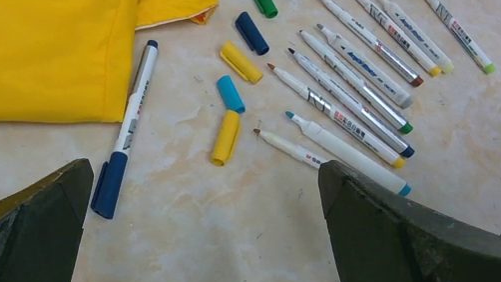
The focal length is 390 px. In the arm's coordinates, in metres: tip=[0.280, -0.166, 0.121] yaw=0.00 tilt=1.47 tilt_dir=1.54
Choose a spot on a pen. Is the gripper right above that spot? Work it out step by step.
Pen: at (111, 177)
Going straight down, the gripper lands at: (161, 248)
Error right in the image: about -0.036 m
Error up in the image: about 0.037 m
Image right, in the arm's axes = (cos(yaw), sin(yaw)) = (cos(0.00), sin(0.00)) = (1.000, 0.000)
Image up, in the arm's axes = (-sin(yaw), cos(yaw)) = (0.000, 1.000)
Move = error right * image right + error up * image up = -0.036 * (1.000, 0.000) + 0.037 * (0.000, 1.000) = (-0.036, 0.037) m
Goal = tip + move = (0.280, -0.166) + (-0.036, 0.037) = (0.244, -0.129) m
Length of the move = sqrt((-0.036)^2 + 0.037^2) = 0.052 m
Lined up (within 0.02 m)? 0.052 >= 0.02, so no
